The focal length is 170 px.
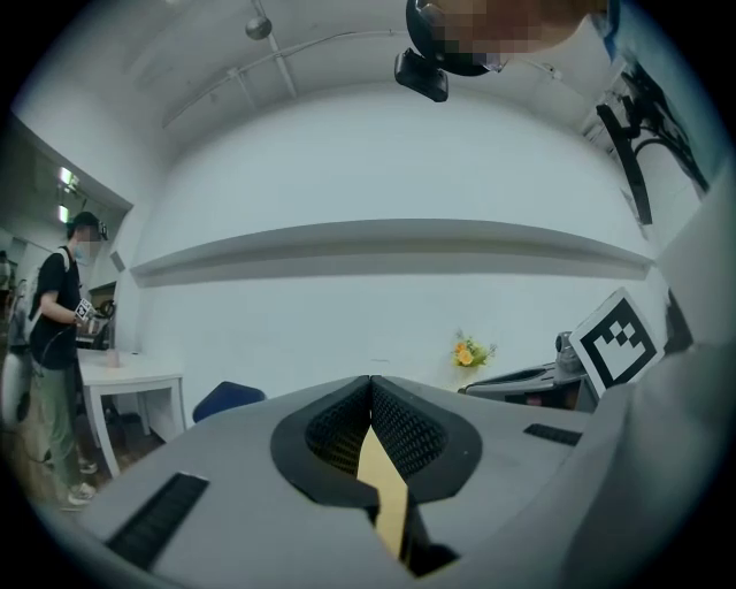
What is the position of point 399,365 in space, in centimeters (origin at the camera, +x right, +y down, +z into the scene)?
(13.1, 29.5, 65.7)

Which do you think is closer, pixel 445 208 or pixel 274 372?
pixel 445 208

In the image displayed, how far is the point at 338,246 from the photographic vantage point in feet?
2.601

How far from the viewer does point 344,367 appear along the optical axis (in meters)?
0.677

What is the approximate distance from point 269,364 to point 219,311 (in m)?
0.452

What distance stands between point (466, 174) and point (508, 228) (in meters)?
0.316

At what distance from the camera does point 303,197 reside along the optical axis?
685 mm

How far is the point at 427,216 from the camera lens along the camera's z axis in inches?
23.67

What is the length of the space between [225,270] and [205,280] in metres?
0.201

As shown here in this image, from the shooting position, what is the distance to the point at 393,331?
27.12 inches

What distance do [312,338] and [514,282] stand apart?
96.9cm

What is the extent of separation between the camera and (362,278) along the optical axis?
750 millimetres

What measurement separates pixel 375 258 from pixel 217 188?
1.132 m

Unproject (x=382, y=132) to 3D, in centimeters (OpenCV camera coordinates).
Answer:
(8.6, -88.8, 76.4)

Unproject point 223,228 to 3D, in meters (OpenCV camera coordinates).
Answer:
(-0.733, -0.325, 0.710)

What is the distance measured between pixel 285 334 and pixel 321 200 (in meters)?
0.606

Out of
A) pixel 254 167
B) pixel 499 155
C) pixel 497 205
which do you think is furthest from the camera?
pixel 254 167

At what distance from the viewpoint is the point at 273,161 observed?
0.792m

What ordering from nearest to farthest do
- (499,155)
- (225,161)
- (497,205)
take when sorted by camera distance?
(497,205) < (499,155) < (225,161)

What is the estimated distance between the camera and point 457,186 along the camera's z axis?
24.81 inches

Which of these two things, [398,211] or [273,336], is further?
[273,336]

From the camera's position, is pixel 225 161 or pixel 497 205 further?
pixel 225 161

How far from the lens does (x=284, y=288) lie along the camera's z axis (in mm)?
781
